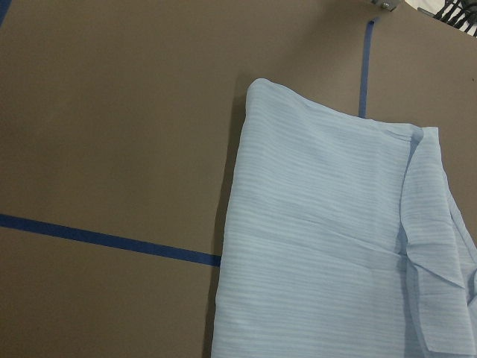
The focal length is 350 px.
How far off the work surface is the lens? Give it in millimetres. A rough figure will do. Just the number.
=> 328
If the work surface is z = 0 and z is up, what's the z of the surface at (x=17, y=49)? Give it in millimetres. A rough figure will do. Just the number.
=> 0
